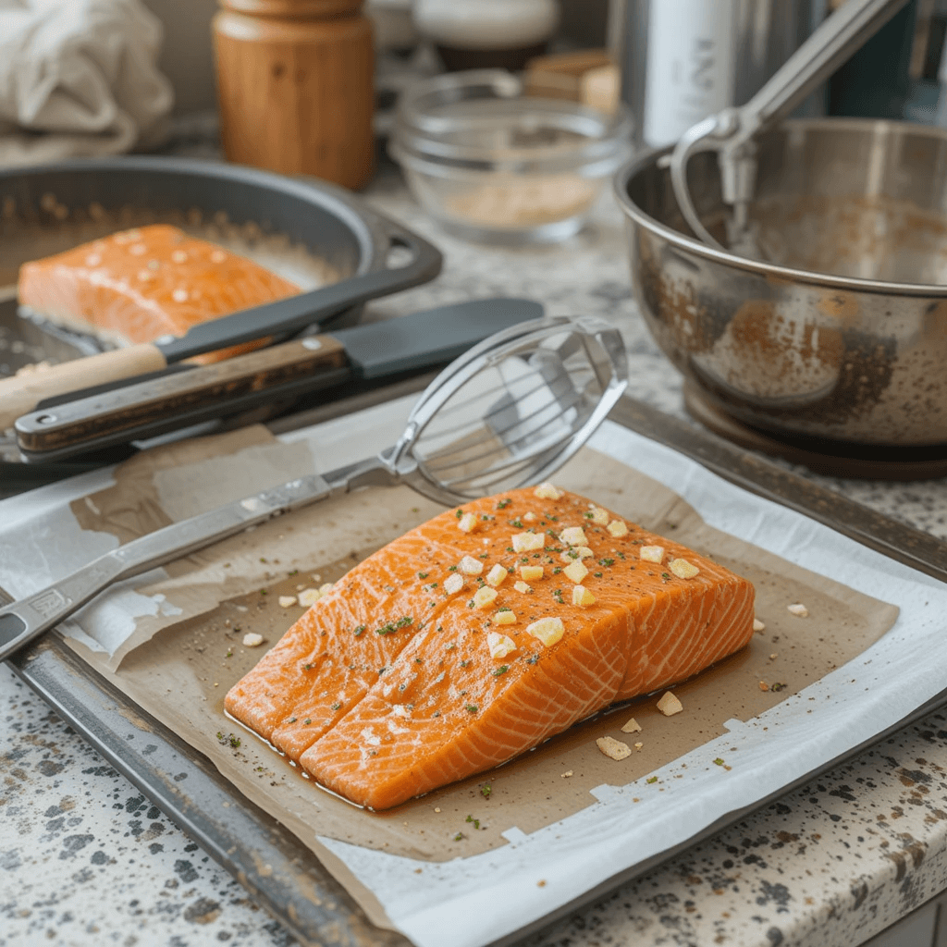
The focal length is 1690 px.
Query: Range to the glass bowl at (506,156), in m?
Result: 0.851 metres
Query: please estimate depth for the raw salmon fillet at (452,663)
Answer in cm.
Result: 51.1 centimetres
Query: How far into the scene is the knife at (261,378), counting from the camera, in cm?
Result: 64.4 centimetres
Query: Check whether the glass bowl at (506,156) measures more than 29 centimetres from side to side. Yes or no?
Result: no
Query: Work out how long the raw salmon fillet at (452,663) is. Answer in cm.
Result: 16.1 centimetres
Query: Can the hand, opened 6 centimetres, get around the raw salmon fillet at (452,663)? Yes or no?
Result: no
